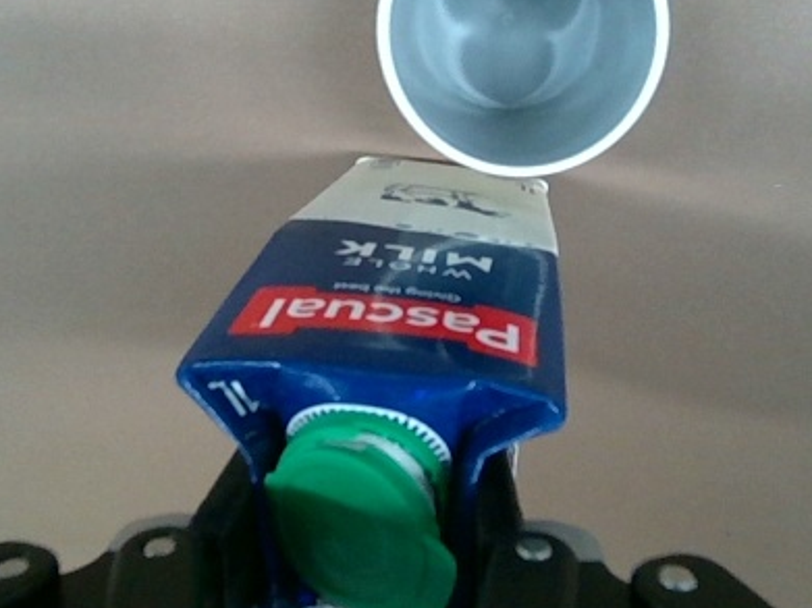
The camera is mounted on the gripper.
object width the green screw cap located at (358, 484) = 29mm
